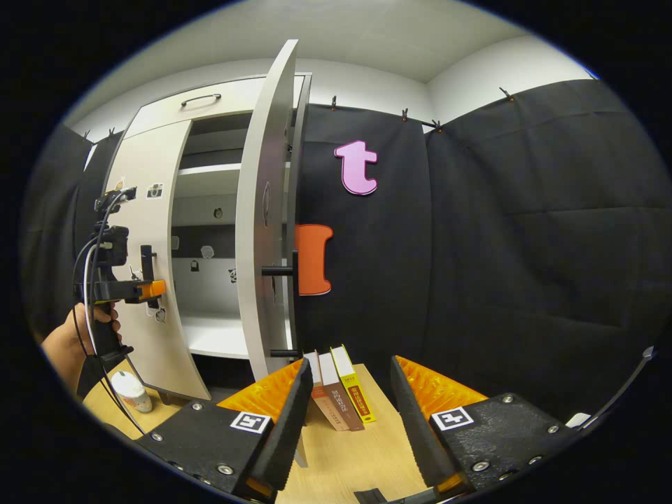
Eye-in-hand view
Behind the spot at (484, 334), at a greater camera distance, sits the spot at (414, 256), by 19.2 cm.
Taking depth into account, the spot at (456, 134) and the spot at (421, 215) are 44.5 cm apart.
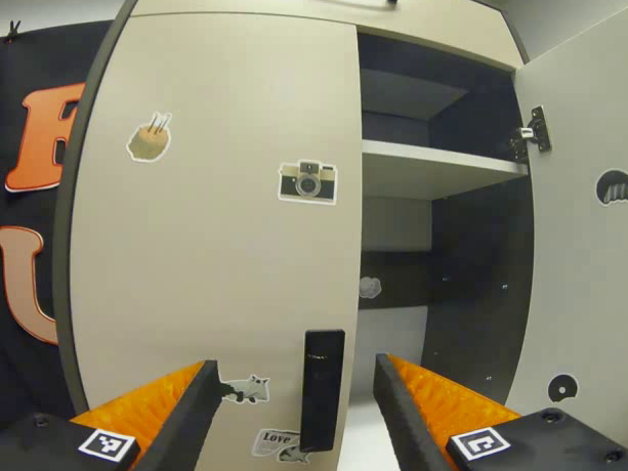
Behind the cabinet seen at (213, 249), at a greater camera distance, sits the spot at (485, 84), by 13.6 cm.
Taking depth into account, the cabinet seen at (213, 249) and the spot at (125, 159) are 12.0 cm apart.
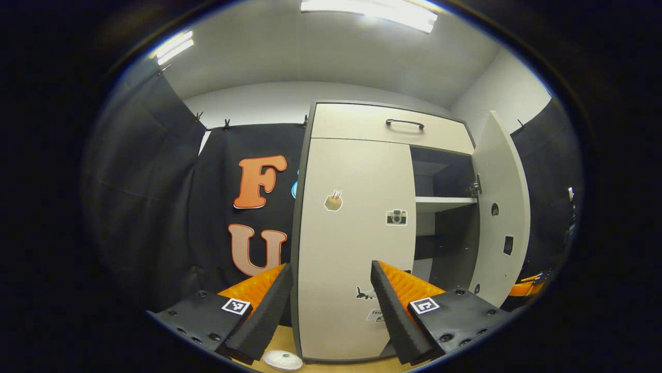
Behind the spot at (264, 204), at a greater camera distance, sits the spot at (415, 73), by 62.5 cm.
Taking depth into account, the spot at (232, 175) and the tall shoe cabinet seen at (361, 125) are 77.5 cm apart.
